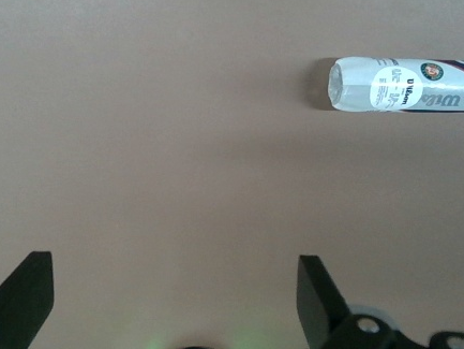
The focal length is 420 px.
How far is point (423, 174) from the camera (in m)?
0.647
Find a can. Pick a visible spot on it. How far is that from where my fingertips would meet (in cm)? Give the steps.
Where the fingertips would meet: at (176, 279), depth ≈ 16.4 cm
Can: at (362, 84), depth ≈ 54.2 cm
Ahead = object depth - fingertip depth = 54.2 - 16.4 = 37.8 cm
Right of the fingertips ≈ 22.0 cm
Down from the fingertips ≈ -11.1 cm
Total distance = √(ahead² + right² + down²) = √(37.8² + 22.0² + (-11.1)²) = 45.1 cm
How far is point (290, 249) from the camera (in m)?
0.670
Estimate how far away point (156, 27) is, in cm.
58.7
